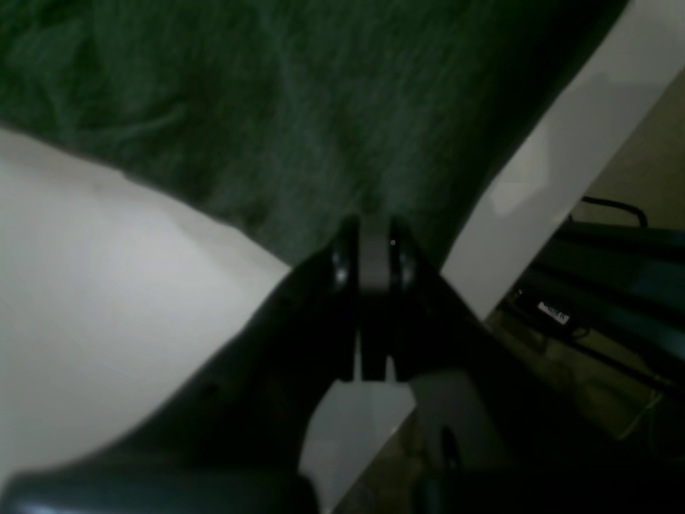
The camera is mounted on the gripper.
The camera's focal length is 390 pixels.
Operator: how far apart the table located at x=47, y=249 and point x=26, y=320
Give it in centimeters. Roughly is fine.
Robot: 3
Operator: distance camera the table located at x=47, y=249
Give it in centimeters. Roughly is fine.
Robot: 14
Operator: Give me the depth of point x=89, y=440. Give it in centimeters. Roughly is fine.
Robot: 15
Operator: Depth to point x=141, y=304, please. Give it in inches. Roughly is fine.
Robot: 6
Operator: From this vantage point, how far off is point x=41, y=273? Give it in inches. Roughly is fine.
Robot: 6
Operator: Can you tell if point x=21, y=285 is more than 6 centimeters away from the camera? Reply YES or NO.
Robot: YES
